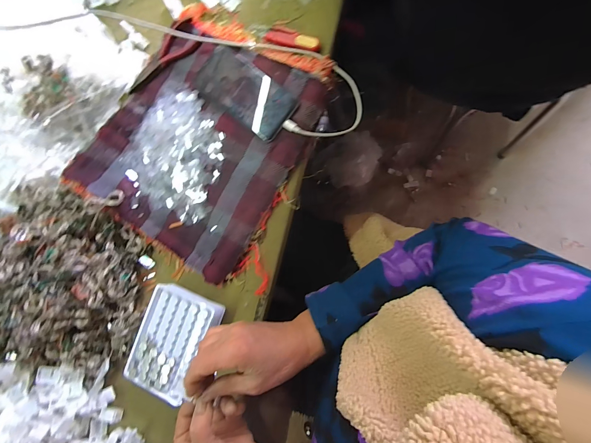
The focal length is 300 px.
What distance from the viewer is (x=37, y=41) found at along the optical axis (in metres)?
0.47

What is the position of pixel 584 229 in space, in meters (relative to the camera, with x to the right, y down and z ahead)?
(0.954, 0.026, 0.953)

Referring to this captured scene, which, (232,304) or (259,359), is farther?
(232,304)

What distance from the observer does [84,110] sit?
18.86 inches

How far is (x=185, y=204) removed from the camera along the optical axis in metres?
0.44

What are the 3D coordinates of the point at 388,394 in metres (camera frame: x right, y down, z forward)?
(0.073, 0.134, 0.230)

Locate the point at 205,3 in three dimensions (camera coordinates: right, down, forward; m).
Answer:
(-0.144, -0.349, 0.483)

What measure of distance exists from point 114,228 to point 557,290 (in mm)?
514

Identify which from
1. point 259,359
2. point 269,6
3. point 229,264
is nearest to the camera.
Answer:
point 259,359

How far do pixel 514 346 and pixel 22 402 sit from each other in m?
0.57

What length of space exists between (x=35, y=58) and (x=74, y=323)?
1.316 feet

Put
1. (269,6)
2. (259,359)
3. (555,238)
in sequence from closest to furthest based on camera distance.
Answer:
1. (259,359)
2. (269,6)
3. (555,238)

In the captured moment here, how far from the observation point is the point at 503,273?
235mm

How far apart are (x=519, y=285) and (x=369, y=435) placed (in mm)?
151

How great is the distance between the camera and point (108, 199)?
43.1 centimetres

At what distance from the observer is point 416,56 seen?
0.56m

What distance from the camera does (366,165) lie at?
0.85 meters

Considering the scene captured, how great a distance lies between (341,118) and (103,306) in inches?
35.33

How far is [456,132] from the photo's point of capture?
1.06 m

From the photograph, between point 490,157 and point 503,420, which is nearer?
point 503,420

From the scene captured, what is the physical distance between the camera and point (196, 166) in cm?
43.8

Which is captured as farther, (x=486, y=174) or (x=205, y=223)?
(x=486, y=174)

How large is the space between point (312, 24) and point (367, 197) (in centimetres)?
73.7
